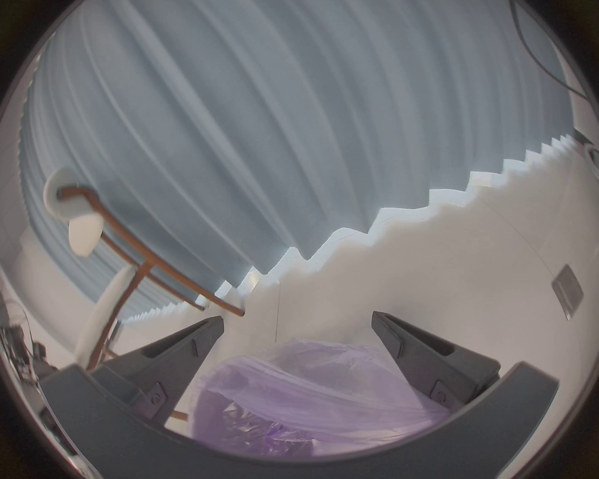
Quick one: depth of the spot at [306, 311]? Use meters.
0.475 meters
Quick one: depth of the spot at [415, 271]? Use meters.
0.374 meters
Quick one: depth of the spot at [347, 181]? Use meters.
0.411 meters
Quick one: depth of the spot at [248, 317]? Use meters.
0.574 meters
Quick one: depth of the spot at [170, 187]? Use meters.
0.464 meters
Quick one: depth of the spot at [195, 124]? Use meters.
0.357 meters
